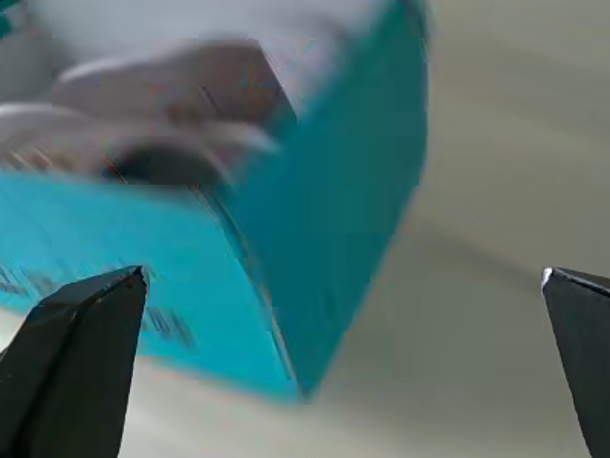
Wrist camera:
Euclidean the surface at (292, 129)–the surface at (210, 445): 106 mm
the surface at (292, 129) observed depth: 146 mm
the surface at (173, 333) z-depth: 183 mm
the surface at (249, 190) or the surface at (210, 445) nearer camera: the surface at (249, 190)
